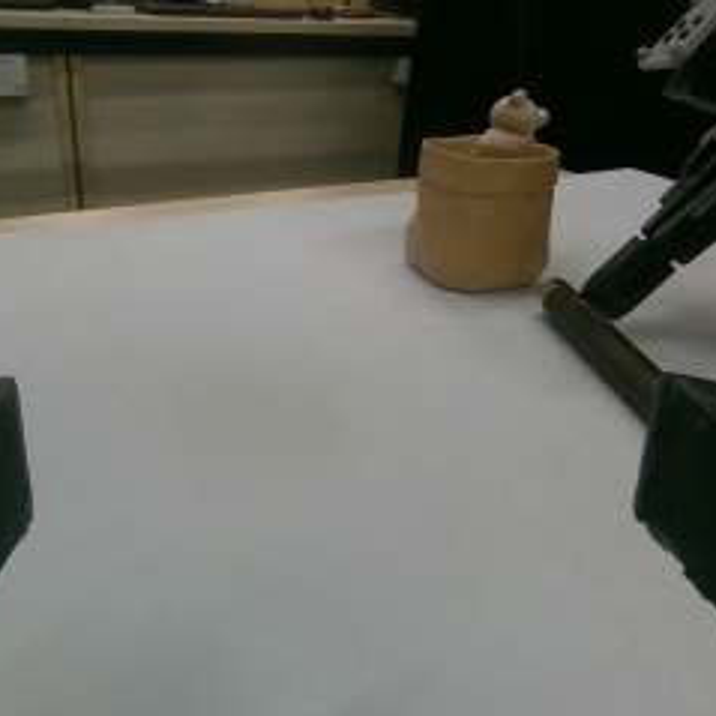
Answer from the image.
(1) Planning a pinch grasp on the pot: how wide is it?
(a) 34 mm
(b) 71 mm
Solution: b
(2) what is distance of the pot to the camera
(a) 355 mm
(b) 191 mm
Solution: a
